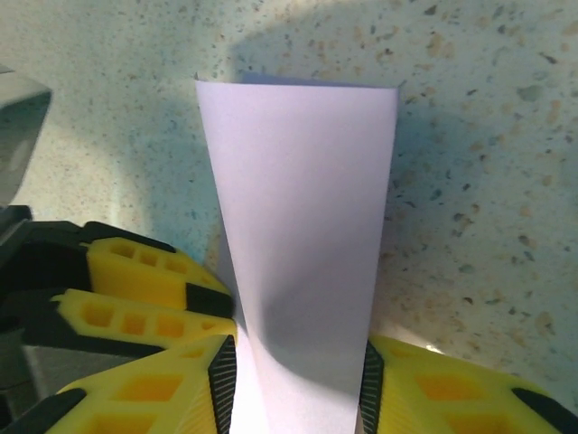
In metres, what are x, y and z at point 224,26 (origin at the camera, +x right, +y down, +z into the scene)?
(-0.027, -0.078, 0.141)

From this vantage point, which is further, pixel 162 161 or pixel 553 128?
pixel 162 161

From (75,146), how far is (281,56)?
21.6 cm

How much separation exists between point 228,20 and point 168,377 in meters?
0.131

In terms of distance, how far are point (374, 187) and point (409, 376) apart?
4.1 centimetres

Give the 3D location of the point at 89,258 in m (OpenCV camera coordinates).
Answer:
(-0.077, 0.014, 0.135)

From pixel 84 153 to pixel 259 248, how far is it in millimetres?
217

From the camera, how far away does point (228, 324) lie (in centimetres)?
13.8

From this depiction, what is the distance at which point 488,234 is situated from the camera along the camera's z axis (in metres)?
0.086

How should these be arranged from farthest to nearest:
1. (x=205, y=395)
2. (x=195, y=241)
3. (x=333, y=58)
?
(x=195, y=241) > (x=333, y=58) > (x=205, y=395)

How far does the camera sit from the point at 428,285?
9.7cm

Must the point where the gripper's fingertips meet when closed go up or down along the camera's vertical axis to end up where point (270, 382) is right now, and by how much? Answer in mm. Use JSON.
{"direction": "down", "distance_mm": 21}

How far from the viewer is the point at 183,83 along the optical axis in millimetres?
164

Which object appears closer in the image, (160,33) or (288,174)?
(288,174)

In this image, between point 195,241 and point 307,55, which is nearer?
point 307,55

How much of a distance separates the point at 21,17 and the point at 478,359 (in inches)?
17.17

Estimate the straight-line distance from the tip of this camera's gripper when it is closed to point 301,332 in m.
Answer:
0.010

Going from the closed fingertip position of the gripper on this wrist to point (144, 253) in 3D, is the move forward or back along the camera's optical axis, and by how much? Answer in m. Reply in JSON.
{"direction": "forward", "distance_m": 0.061}

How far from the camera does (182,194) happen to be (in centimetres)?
17.4

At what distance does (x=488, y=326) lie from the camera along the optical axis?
8.8cm

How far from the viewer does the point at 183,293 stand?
0.488 feet

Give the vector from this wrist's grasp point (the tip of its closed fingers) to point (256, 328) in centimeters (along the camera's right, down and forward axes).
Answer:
(-1.2, 0.0, 1.9)

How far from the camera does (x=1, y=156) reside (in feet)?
0.344

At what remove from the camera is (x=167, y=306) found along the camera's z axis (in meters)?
0.150

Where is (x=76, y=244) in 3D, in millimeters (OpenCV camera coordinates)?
(-83, 9, 136)

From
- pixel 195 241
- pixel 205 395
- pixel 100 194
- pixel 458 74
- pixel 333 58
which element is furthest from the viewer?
pixel 100 194
